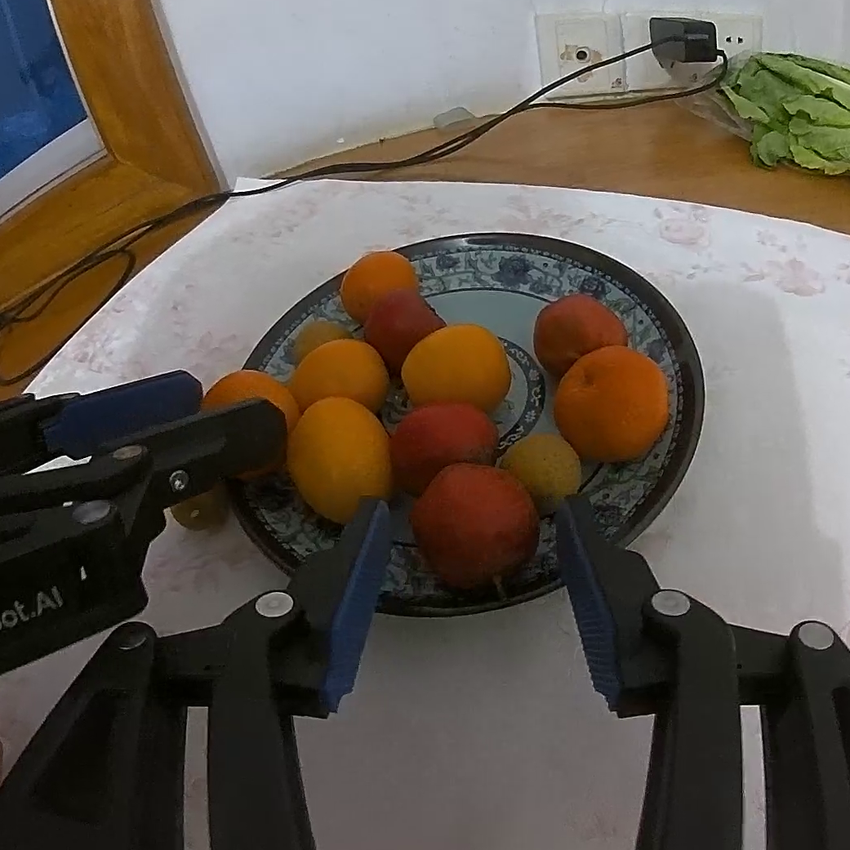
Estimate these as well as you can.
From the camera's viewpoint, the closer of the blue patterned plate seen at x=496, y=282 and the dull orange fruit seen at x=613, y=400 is the dull orange fruit.
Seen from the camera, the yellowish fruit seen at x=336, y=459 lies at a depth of 0.137 metres.
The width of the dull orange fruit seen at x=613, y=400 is 0.033 metres.
